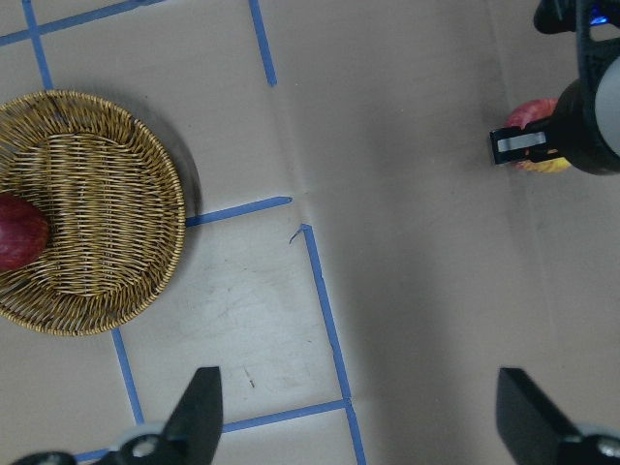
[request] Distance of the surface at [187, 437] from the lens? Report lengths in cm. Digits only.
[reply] 10.4
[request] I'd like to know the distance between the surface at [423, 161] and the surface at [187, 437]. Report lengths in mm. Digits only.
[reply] 415
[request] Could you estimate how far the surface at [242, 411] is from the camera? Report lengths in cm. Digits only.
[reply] 50.9
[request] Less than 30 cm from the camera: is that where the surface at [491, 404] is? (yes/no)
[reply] no
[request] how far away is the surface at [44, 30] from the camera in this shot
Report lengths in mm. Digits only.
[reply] 468
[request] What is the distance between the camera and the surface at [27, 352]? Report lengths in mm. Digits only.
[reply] 505
